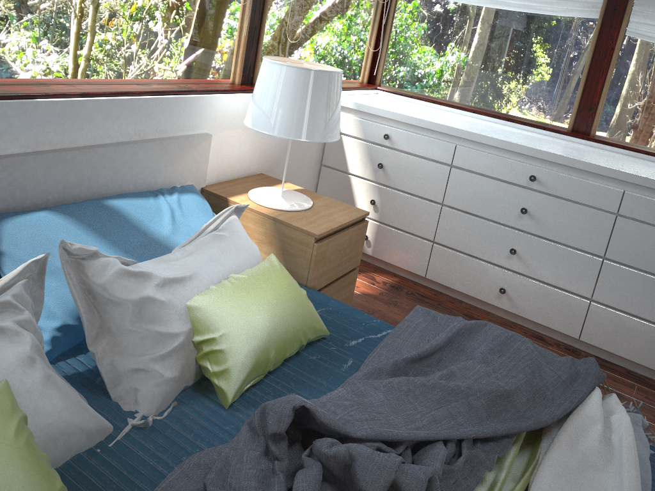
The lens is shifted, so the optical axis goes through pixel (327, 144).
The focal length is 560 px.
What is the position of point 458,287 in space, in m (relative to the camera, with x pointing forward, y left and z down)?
(2.89, -0.68, 0.74)

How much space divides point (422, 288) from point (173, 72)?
1.70 m

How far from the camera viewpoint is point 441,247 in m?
2.92

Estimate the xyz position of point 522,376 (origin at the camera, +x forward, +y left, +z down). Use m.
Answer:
(1.51, -0.53, 0.63)

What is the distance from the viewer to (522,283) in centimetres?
272

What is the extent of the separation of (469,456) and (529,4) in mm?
2575

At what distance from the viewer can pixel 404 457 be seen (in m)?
1.18

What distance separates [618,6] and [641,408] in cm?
199

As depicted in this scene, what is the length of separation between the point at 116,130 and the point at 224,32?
75 cm

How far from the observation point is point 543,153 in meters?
2.61

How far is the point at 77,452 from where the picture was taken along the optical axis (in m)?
1.19

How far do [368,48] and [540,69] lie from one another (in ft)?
3.57

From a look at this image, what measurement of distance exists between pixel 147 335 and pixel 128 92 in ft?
2.99

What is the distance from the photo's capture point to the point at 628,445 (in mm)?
1360

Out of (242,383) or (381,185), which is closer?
(242,383)

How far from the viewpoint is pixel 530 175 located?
2.65 m

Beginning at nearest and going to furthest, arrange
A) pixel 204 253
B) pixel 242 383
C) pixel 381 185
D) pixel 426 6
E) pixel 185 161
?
pixel 242 383 < pixel 204 253 < pixel 185 161 < pixel 381 185 < pixel 426 6

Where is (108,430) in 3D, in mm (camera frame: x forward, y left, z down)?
(1260, 495, 647)

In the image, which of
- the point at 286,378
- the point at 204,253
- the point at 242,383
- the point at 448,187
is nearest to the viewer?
the point at 242,383

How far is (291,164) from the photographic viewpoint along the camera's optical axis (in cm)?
300

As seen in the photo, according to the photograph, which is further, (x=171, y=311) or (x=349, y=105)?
(x=349, y=105)

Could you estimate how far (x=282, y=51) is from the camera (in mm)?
2894
